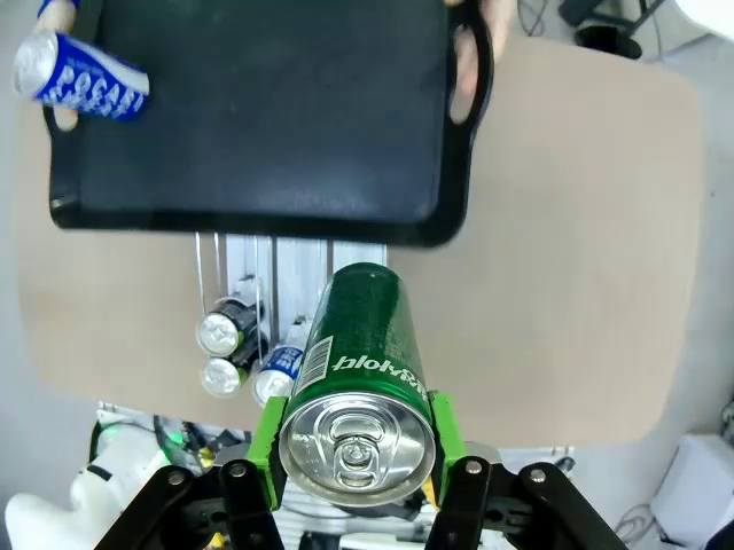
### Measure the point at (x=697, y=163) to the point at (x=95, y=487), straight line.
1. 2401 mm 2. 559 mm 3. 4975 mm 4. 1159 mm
4

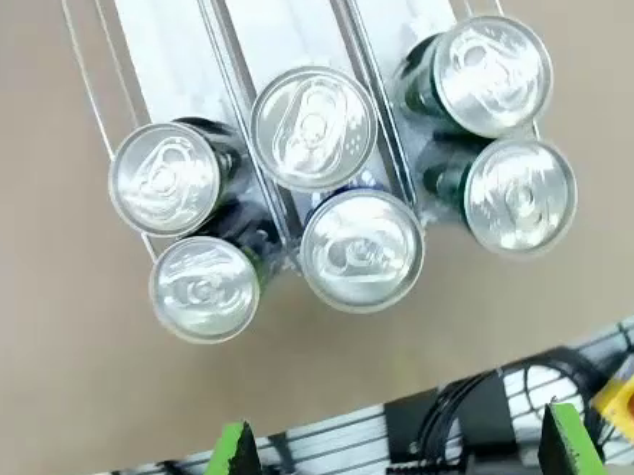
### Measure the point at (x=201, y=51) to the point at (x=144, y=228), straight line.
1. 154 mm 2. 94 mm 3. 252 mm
1

